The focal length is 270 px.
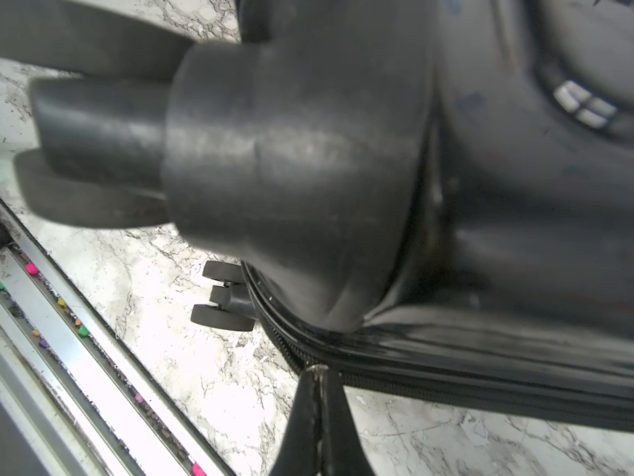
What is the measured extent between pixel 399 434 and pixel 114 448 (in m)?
0.244

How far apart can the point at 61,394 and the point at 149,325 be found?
0.284 feet

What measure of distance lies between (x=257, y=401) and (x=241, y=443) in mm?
32

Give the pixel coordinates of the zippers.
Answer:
(444,384)

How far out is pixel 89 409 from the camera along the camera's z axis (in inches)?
9.09

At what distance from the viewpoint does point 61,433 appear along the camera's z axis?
0.733 feet

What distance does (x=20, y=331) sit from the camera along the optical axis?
0.248m

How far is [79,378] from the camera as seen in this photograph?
238 millimetres

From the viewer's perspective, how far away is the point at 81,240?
28.0 cm

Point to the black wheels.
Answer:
(218, 297)

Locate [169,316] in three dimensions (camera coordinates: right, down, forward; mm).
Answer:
(-145, 72, 259)

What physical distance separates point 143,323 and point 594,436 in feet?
1.401

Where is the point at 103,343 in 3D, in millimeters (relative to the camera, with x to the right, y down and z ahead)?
(-203, 93, 248)

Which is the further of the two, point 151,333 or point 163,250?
point 163,250

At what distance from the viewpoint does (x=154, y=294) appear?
0.870 ft

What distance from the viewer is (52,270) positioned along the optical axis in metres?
0.268

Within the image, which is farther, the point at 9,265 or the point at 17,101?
the point at 17,101

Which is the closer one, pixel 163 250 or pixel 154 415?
pixel 154 415

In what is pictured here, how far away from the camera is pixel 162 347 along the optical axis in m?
0.250
